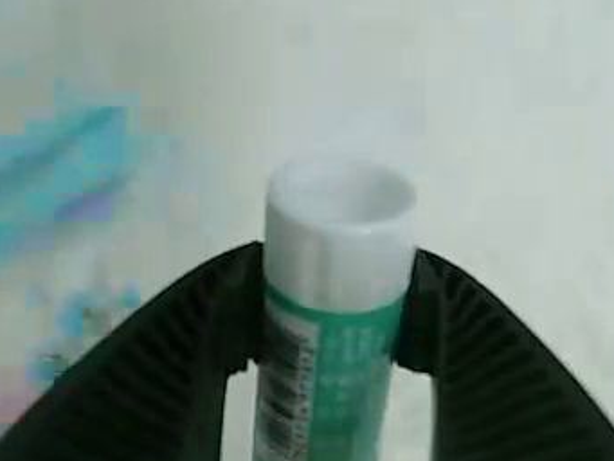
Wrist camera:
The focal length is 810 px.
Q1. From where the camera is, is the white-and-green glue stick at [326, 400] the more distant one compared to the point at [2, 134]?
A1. No.

